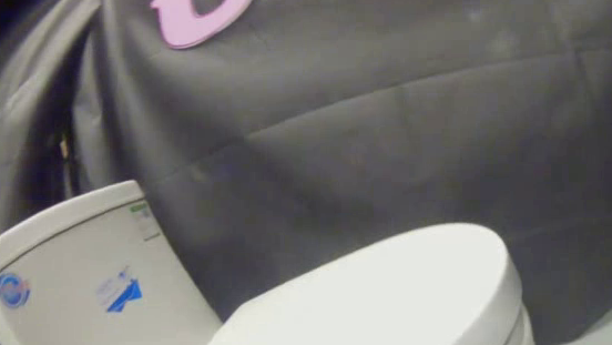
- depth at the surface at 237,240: 813 millimeters
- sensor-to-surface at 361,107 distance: 688 millimeters
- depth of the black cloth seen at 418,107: 650 millimeters
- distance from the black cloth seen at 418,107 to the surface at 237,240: 493 millimeters
